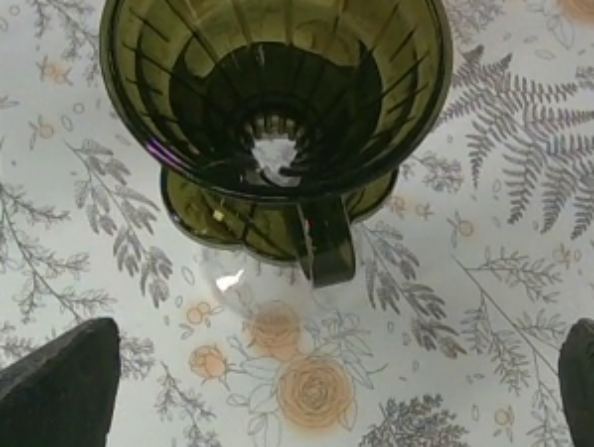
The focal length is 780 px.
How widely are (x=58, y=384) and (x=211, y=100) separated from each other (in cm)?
18.0

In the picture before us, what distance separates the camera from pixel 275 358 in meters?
0.412

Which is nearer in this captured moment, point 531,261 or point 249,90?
point 249,90

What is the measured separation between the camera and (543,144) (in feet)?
1.516

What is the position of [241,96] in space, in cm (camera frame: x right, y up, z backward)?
(-2.1, 4.8, -29.9)

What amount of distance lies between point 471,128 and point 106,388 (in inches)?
14.18

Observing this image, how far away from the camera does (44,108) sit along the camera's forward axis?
1.513ft

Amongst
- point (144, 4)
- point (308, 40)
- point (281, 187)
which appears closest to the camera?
point (281, 187)

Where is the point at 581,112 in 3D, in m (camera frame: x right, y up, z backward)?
(0.175, 0.069, -0.471)

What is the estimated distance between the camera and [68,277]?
0.425 metres

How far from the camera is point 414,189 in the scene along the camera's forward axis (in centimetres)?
44.9

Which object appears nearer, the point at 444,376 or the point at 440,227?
the point at 444,376

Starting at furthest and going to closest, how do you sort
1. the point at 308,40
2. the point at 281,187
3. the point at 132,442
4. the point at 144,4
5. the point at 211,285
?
1. the point at 211,285
2. the point at 132,442
3. the point at 308,40
4. the point at 144,4
5. the point at 281,187

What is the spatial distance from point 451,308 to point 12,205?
249mm

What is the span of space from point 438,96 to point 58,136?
11.25 inches

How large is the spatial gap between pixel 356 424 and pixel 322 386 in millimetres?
26

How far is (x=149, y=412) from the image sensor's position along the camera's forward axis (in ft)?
1.315

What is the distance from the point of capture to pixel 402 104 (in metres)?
0.248

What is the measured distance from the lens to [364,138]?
0.266 m

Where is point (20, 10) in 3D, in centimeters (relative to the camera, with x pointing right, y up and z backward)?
(-16.6, 12.8, -48.4)

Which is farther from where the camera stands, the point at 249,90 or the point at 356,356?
the point at 356,356

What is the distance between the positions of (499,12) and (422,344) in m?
0.224

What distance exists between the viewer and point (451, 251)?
17.17 inches
